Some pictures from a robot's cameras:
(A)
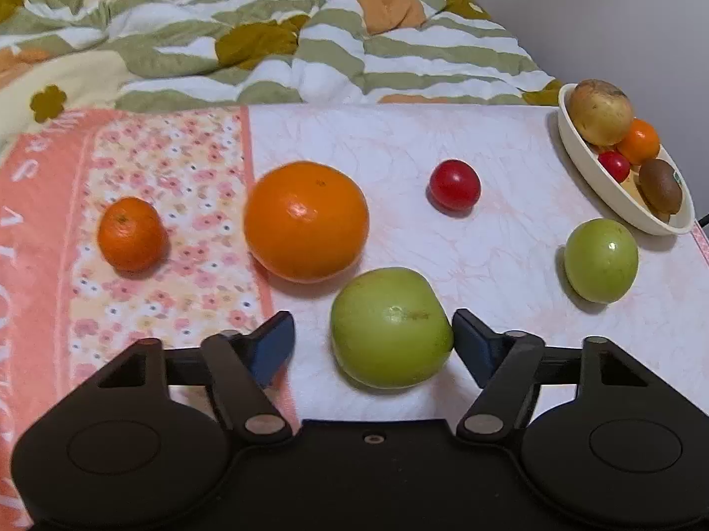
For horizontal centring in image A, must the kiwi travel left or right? left
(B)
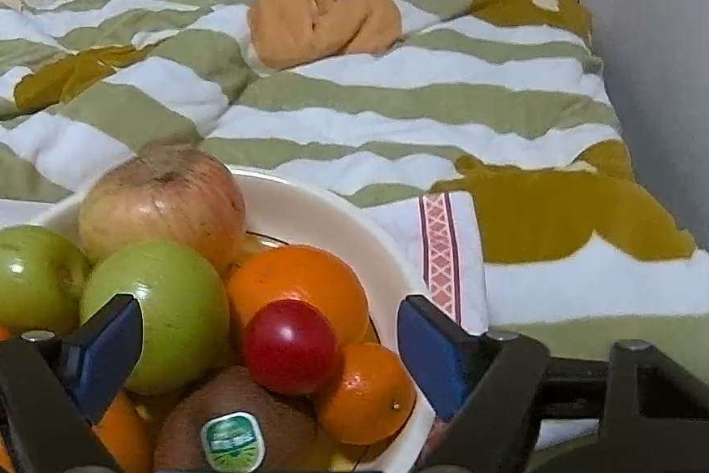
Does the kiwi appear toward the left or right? left
